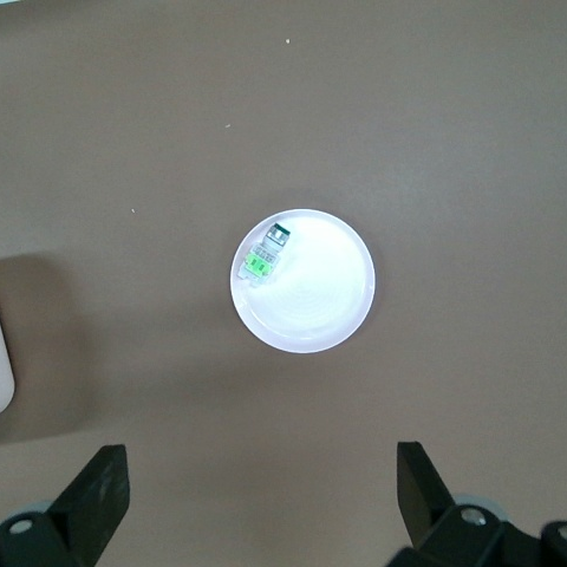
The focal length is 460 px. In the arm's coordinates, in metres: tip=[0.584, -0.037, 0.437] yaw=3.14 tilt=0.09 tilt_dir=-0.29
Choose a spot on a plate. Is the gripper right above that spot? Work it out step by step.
Plate: at (312, 301)
Going straight down, the gripper lands at: (311, 300)
Error right in the picture ≈ 0.001 m
Error up in the picture ≈ -0.002 m
Picture right, in the arm's axes = (cos(yaw), sin(yaw)) = (cos(3.14), sin(3.14)) = (-1.000, 0.002)
Picture up, in the arm's axes = (-sin(yaw), cos(yaw)) = (-0.002, -1.000)
Move = error right × picture right + error up × picture up = 0.001 × (-1.000, 0.002) + (-0.002) × (-0.002, -1.000) = (-0.001, 0.002) m
Target = tip + move = (0.584, -0.037) + (-0.001, 0.002) = (0.583, -0.035) m
Length of the move = √((-0.001)² + 0.002²) = 0.002 m
Lined up (within 0.02 m)? 0.002 < 0.02, so yes
